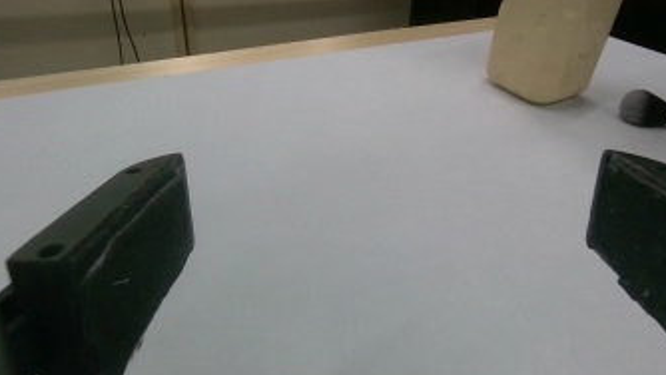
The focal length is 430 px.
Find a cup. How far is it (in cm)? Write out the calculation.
Location: (557, 16)
Edge pixels: (498, 22), (600, 49)
Size in the image = sqrt((600 - 498)^2 + (49 - 22)^2) = 106 px
True size: about 9.3 cm
Depth = focal length * true size / size in the image = 430 * 9.3 / 106 = 37.7 cm
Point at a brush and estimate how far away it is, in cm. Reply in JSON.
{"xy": [645, 110], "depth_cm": 37.5}
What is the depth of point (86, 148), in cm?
29.5
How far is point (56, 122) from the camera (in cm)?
31.9
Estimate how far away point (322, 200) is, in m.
0.267
